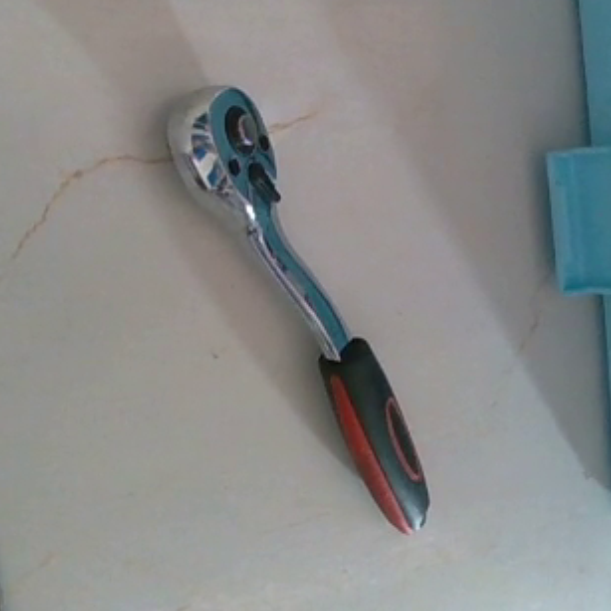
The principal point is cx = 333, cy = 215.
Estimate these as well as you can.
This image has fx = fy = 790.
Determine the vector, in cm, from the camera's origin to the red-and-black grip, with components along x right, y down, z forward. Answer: 1.0, 5.7, 22.2
